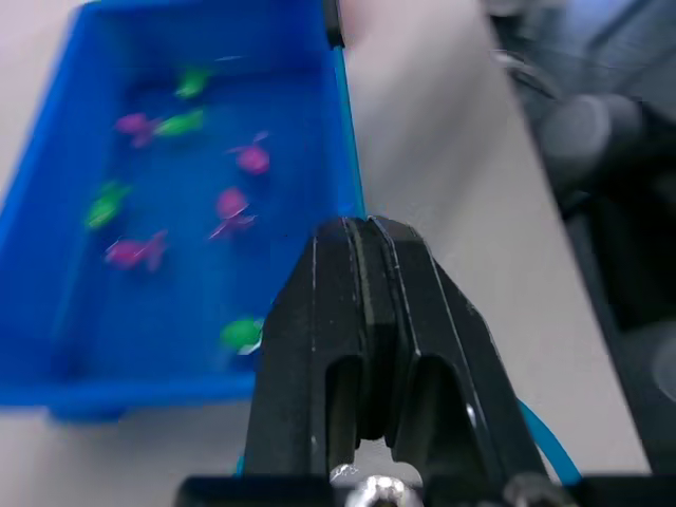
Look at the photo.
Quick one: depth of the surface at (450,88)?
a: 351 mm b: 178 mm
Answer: a
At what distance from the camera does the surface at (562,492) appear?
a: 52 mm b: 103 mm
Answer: a
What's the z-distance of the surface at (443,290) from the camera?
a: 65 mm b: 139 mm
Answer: a
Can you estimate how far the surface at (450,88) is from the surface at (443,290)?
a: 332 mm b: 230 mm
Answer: a
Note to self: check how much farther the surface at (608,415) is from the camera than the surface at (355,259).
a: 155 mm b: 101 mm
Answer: a
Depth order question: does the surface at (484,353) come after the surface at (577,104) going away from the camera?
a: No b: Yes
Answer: a
